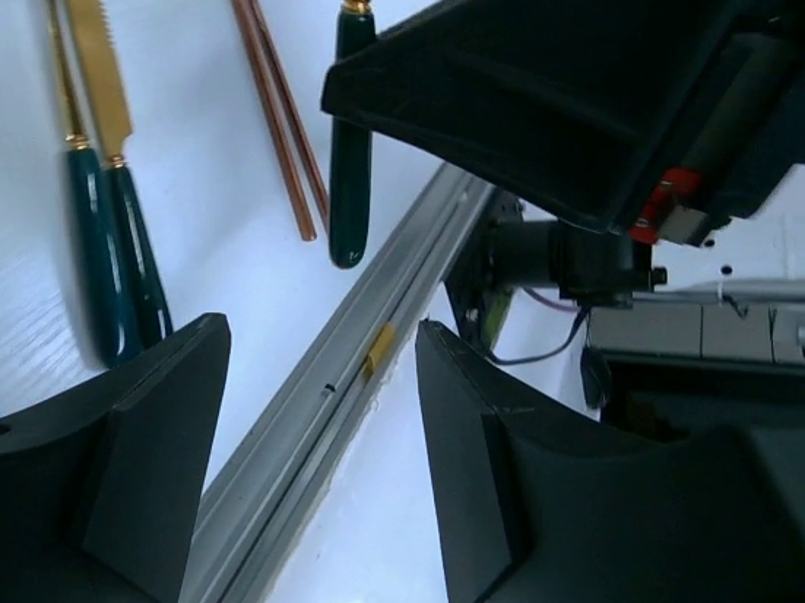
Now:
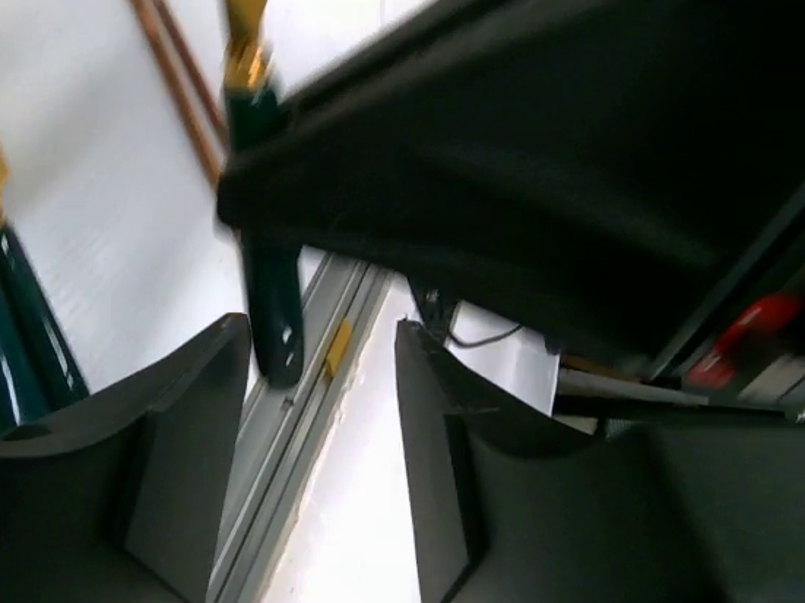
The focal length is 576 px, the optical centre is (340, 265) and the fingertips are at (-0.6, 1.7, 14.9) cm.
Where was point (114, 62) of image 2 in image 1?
[219, 56]
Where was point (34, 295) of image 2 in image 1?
[138, 228]
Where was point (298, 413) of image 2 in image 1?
[338, 399]
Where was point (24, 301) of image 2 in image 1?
[130, 231]
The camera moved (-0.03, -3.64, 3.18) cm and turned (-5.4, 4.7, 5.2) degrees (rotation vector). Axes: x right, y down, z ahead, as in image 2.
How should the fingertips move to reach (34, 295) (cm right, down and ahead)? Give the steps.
In image 1: (138, 228)
Lens distortion: small
Corrected for the turn = (138, 228) rotated by (5.4, -4.7, -5.2) degrees = (76, 192)
Parallax in y = 192 - 295 = -103 px
Pixels from centre = 192 - 265 = -73 px
Depth = (focal length * move down - pixels from centre * move ahead) / parallax = (576 * (-3.64) - (-73) * 3.18) / (-103) = (-2096.64 - (-232.14)) / (-103) = -1864.5 / (-103) = 18.1 cm
Right of the camera = (x - centre x) * depth / focal length = (34 - 340) * 18.1 / 576 = -9.6 cm
Down from the camera = (y - centre y) * depth / focal length = (295 - 265) * 18.1 / 576 = 0.9 cm
Offset = (right, down, depth) - fingertips = (-9.6, 0.9, 18.1) - (-0.6, 1.7, 14.9) = (-9.0, -0.8, 3.2) cm
Between the fingers? no
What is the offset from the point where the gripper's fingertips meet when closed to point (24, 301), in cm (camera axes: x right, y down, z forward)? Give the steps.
In image 1: (130, 231)
Lens distortion: small
Corrected for the turn = (130, 231) rotated by (5.4, -4.7, -5.2) degrees = (68, 196)
Parallax in y = 196 - 301 = -105 px
Pixels from centre = 196 - 265 = -69 px
Depth = (focal length * move down - pixels from centre * move ahead) / parallax = (576 * (-3.64) - (-69) * 3.18) / (-105) = (-2096.64 - (-219.42)) / (-105) = -1877.22 / (-105) = 17.9 cm
Right of the camera = (x - centre x) * depth / focal length = (24 - 340) * 17.9 / 576 = -9.8 cm
Down from the camera = (y - centre y) * depth / focal length = (301 - 265) * 17.9 / 576 = 1.1 cm
Offset = (right, down, depth) - fingertips = (-9.8, 1.1, 17.9) - (-0.6, 1.7, 14.9) = (-9.2, -0.6, 3.0) cm
Between the fingers? no
